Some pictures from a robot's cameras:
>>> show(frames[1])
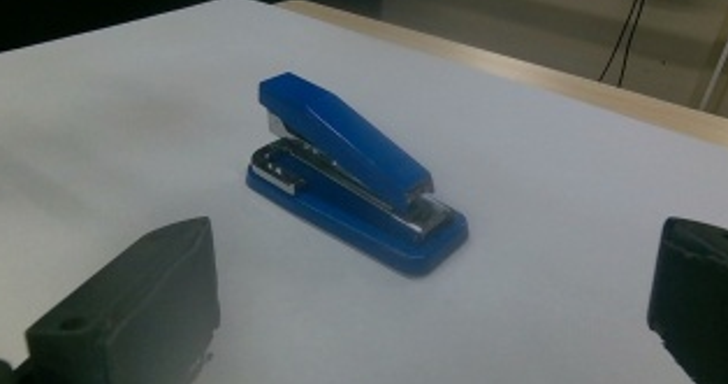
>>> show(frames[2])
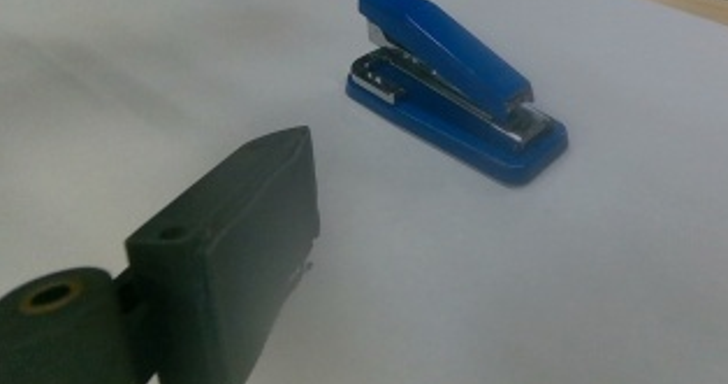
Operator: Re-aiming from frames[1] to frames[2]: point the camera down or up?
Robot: Down.
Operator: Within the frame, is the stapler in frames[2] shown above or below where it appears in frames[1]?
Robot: Above.
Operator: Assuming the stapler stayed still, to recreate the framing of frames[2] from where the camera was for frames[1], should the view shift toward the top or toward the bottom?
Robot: Toward the bottom.
